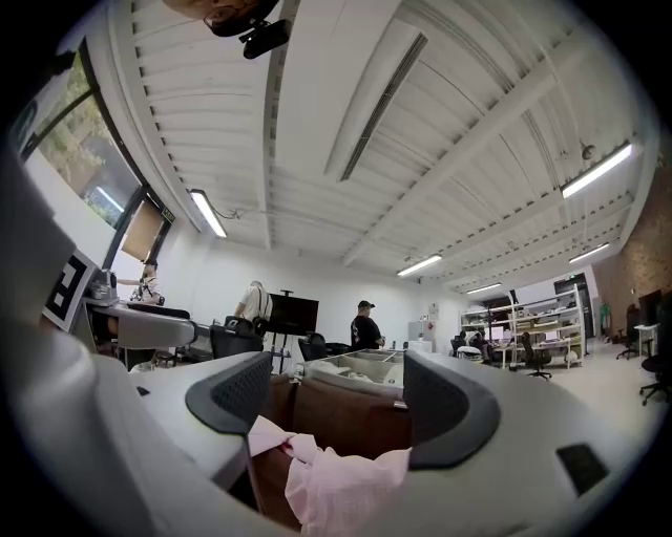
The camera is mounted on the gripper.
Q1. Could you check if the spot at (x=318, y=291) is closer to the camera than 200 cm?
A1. No.

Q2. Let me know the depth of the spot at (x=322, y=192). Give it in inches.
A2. 80.7 in.

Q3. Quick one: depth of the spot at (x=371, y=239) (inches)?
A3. 108.1 in.

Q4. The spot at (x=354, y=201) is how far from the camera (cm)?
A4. 218.1 cm.

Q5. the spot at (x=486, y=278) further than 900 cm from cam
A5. No.

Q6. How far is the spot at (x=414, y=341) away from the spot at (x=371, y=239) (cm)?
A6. 259.2 cm.

